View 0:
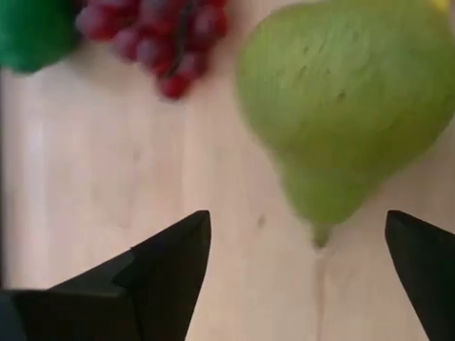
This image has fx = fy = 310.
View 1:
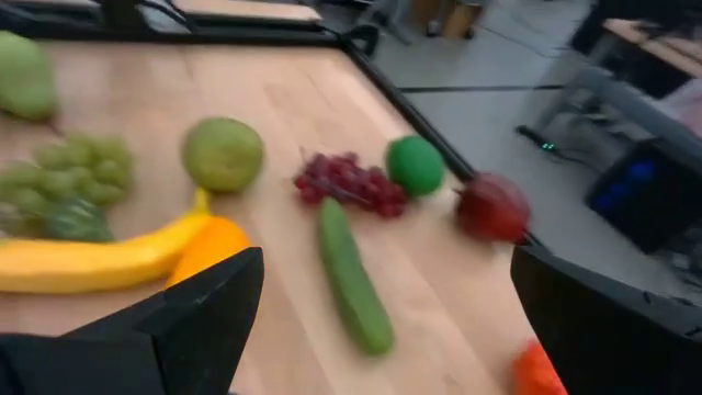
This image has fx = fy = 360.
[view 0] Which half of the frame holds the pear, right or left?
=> Right.
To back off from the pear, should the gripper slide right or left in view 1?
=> Right.
